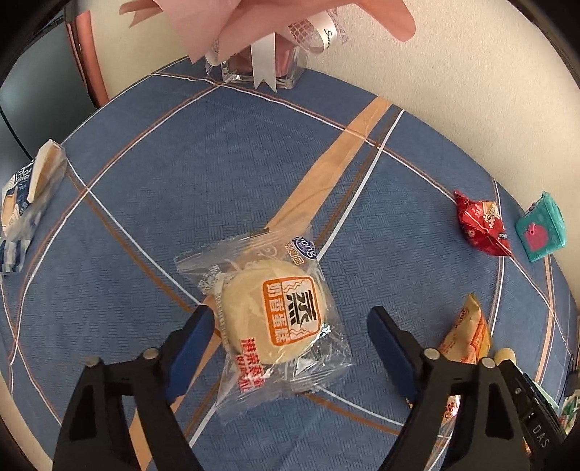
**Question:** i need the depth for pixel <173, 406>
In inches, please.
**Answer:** It's 4.1 inches away.

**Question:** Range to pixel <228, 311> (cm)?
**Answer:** Approximately 9.1 centimeters.

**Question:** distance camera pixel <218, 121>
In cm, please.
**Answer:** Roughly 20.4 centimeters from the viewpoint.

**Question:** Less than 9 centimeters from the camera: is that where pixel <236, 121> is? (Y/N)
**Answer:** N

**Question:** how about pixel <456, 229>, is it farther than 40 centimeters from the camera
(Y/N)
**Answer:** N

